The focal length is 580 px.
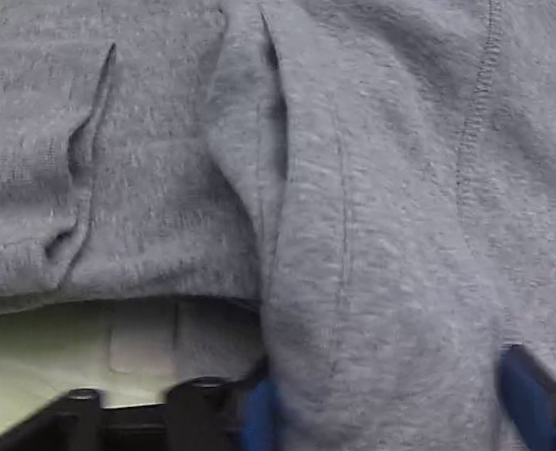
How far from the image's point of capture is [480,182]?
15.9 cm

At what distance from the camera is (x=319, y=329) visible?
0.403ft

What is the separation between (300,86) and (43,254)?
0.081 metres

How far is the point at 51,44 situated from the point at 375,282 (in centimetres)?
12.5

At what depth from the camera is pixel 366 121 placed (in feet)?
0.488

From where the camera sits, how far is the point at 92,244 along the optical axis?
15.2cm

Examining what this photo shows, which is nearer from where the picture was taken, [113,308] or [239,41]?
[239,41]

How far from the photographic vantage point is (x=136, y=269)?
150mm

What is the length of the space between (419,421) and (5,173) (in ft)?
0.407

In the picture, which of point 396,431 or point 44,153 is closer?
point 396,431

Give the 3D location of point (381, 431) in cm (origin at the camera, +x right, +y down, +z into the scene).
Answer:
(2.1, 4.5, 11.9)

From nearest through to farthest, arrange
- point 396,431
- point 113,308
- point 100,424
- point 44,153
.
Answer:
point 100,424 < point 396,431 < point 44,153 < point 113,308

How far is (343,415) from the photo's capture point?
0.120m

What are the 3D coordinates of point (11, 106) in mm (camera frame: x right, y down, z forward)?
(-82, -35, 158)

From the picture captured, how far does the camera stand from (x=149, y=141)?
0.163m

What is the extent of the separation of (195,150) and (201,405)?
0.084 m

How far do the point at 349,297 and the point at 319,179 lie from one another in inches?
1.14

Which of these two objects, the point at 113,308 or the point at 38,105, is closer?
the point at 38,105

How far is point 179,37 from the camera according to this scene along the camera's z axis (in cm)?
17.2

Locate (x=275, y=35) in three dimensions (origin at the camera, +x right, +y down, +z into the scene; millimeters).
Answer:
(-2, -53, 156)

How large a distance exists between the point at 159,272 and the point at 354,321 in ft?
0.185

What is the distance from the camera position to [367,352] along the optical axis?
0.121m

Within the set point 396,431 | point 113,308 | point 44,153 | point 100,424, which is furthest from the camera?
point 113,308
